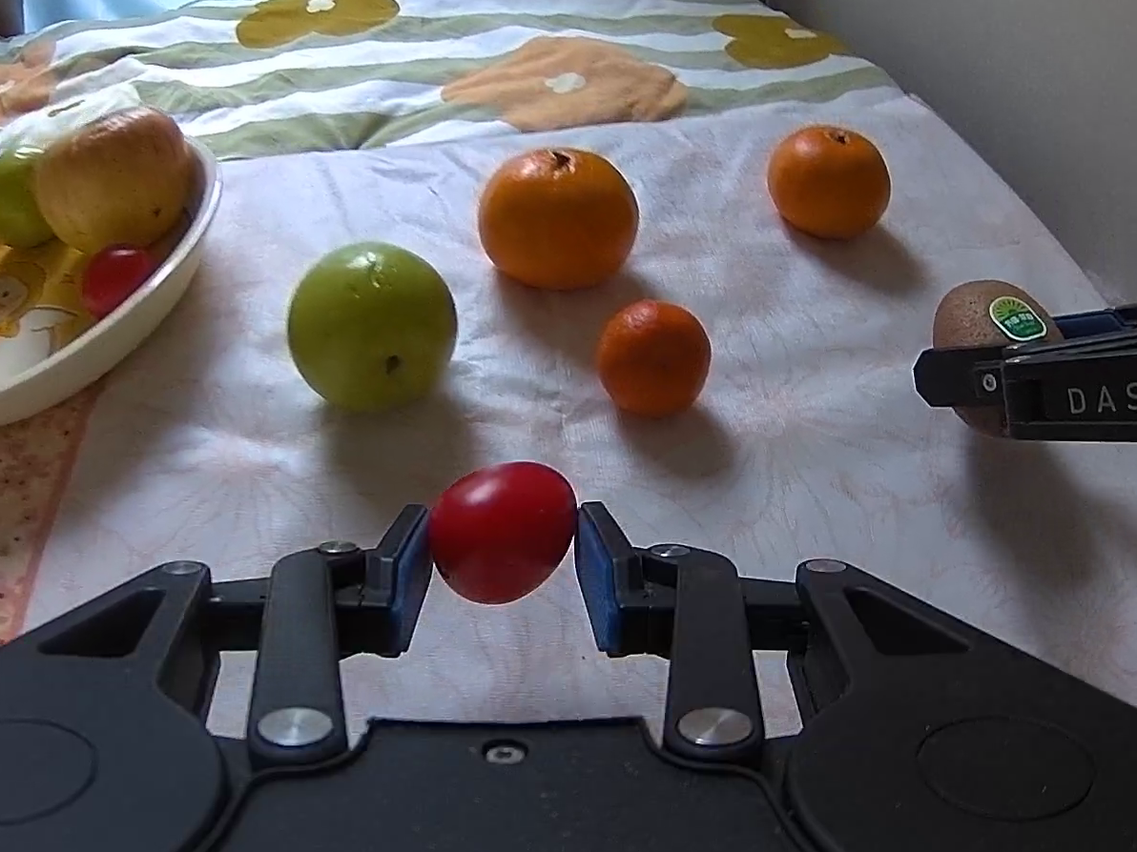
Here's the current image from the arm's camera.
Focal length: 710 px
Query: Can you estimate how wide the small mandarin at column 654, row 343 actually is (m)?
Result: Around 0.036 metres across.
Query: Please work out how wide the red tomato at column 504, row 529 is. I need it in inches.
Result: My estimate is 1.2 inches.
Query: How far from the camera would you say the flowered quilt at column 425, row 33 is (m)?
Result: I'd say 0.920 metres.
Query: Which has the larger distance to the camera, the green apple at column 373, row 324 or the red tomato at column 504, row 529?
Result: The green apple is deeper.
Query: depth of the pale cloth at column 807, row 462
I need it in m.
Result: Maybe 0.213 metres.
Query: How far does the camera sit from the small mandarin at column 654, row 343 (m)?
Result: It's about 0.214 metres away.
